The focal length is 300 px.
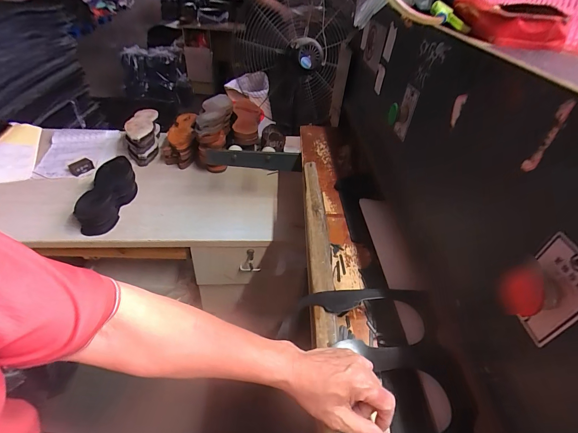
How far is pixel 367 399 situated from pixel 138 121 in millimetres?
1239

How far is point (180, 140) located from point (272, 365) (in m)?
0.98

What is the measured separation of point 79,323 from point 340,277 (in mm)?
397

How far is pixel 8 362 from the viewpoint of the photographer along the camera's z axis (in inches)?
9.72

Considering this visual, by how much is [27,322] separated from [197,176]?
964 millimetres

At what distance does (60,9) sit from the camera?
2082mm

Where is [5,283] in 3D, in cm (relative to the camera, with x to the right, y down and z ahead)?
(-21.5, 5.1, 22.9)

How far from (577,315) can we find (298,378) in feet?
0.89

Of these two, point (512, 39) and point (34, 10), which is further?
point (34, 10)

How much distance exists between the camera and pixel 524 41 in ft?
1.64

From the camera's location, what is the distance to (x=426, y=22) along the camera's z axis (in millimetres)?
502

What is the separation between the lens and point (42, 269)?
25.8 centimetres

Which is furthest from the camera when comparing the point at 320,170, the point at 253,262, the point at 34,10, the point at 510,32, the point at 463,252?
the point at 34,10

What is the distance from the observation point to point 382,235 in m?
0.68

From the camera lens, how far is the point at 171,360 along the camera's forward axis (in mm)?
326

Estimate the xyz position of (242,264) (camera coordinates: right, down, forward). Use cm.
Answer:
(-14.3, 14.7, 93.3)

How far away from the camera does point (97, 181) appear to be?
3.092 feet

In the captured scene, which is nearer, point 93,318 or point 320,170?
point 93,318

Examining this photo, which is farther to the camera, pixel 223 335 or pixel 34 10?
pixel 34 10

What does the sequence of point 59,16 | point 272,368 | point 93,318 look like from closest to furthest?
point 93,318 → point 272,368 → point 59,16

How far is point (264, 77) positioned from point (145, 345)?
6.509ft

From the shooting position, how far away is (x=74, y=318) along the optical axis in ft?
0.90

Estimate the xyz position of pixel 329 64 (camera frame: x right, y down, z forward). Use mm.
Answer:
(204, -763, 1519)
